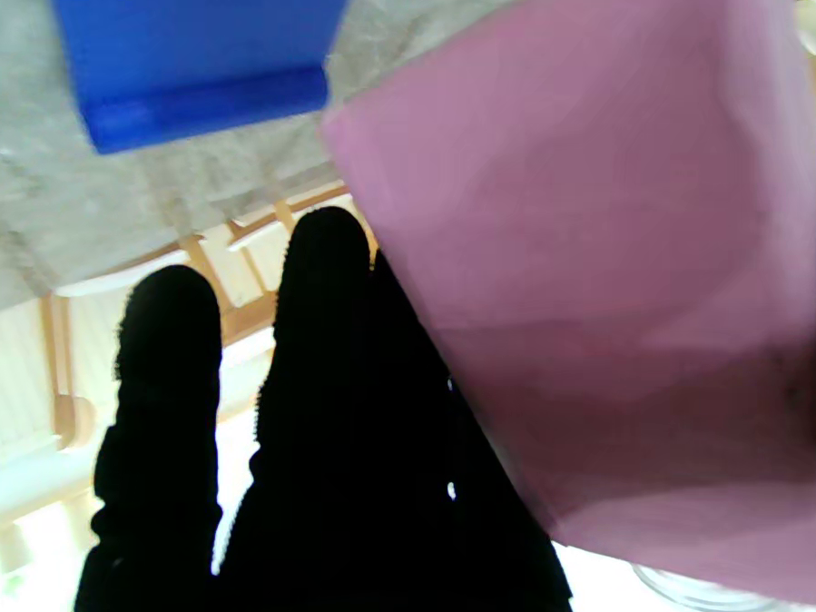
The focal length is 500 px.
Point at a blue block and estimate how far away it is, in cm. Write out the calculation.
Location: (191, 53)
Edges: (67, 66), (324, 66)
Size in the image = 324 - 67 = 257 px
True size ≈ 11.1 cm
Distance from the camera = focal length × true size / size in the image = 500 × 11.1 / 257 = 21.6 cm
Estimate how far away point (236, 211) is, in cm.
46.9
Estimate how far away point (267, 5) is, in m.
0.193
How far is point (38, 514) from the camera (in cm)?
42.3
